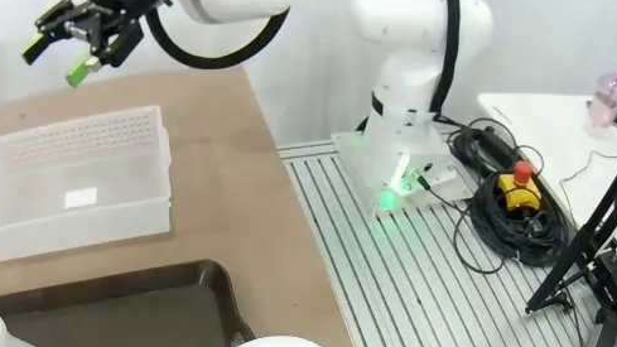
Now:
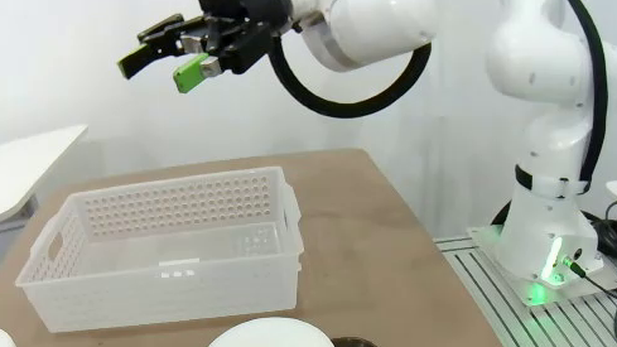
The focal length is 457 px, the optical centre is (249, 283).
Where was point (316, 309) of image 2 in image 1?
[184, 232]
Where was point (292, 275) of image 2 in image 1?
[165, 209]
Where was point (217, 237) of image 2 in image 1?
[111, 166]
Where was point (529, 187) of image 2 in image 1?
[380, 113]
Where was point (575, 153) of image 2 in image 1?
[425, 90]
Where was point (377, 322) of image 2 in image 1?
[229, 241]
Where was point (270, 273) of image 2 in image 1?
[148, 210]
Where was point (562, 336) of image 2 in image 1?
[401, 237]
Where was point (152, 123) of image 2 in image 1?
hidden
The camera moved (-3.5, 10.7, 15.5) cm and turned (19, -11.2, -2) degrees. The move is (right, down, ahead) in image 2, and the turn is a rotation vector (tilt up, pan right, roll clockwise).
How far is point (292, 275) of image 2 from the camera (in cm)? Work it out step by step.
In image 1: (165, 209)
Lens distortion: small
Corrected for the turn = (165, 209) rotated by (-19, 11.2, 2) degrees = (256, 361)
Parallax in y = 361 - 275 = 86 px
Pixels from centre = 361 - 283 = 78 px
Depth = (focal length * move down - pixels from centre * move ahead) / parallax = (457 * 10.7 - 78 * 15.5) / 86 = (4889.9 - 1209) / 86 = 3680.9 / 86 = 42.8 cm
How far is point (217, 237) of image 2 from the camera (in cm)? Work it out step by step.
In image 1: (111, 166)
Lens distortion: too large to triangulate
Depth by eye: about 58.4 cm
